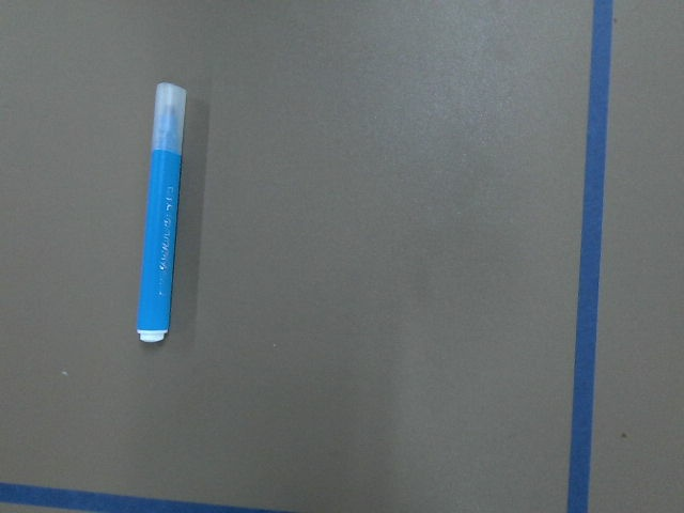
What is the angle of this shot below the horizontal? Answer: ~85 degrees
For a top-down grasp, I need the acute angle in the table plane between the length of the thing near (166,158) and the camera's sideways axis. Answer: ~87 degrees
